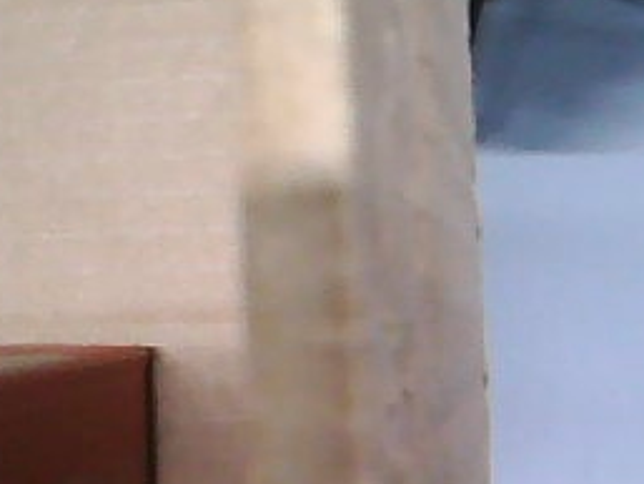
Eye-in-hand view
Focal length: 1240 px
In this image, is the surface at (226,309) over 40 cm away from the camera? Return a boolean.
False
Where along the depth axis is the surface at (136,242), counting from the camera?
27.0 cm.
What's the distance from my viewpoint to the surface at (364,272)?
7.4 cm.
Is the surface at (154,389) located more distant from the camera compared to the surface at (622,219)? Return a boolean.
False
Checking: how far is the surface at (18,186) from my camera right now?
27.6 cm.
